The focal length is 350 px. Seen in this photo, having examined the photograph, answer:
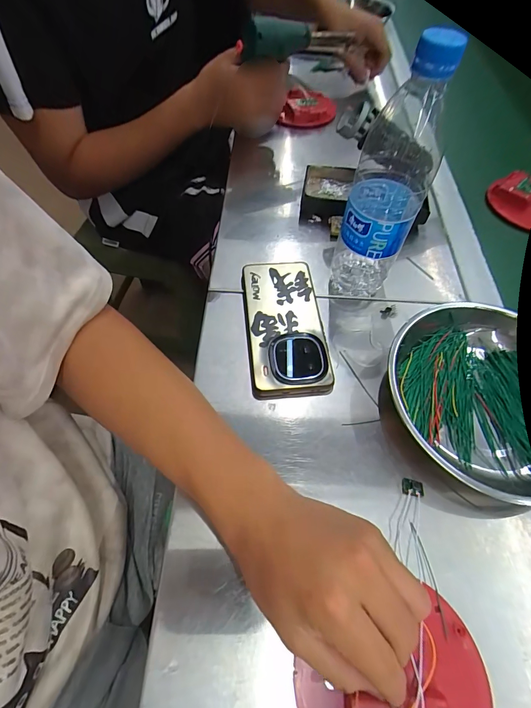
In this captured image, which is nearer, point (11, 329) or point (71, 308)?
point (11, 329)

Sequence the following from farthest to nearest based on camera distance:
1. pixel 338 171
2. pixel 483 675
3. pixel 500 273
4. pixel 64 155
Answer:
1. pixel 500 273
2. pixel 64 155
3. pixel 338 171
4. pixel 483 675

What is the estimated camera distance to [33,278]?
24.7 centimetres

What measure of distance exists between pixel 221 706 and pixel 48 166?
2.812ft

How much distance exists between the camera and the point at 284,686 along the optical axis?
456 mm

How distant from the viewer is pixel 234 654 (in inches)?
18.95

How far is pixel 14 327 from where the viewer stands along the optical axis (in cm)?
23.6

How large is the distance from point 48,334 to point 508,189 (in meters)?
0.609

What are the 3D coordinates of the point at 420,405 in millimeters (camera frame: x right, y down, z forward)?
(145, 48, 333)

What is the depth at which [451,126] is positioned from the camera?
1.531ft

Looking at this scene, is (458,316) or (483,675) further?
(458,316)

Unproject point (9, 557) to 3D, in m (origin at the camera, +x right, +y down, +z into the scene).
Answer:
(-0.165, 0.130, 0.227)

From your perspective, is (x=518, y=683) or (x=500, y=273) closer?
(x=518, y=683)

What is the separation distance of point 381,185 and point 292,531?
31.2 centimetres

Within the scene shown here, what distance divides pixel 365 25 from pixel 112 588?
1.164 metres

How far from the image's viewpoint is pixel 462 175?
54.5cm

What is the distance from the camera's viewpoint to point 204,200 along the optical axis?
0.746 m

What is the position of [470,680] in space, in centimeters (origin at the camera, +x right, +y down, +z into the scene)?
(13.2, 21.0, 22.8)

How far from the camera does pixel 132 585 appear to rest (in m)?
0.395

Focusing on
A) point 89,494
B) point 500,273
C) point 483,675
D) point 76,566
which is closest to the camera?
point 483,675

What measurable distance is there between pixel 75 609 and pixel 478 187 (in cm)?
74.3

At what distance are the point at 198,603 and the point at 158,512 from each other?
0.730 feet

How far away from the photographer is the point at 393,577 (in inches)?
8.08
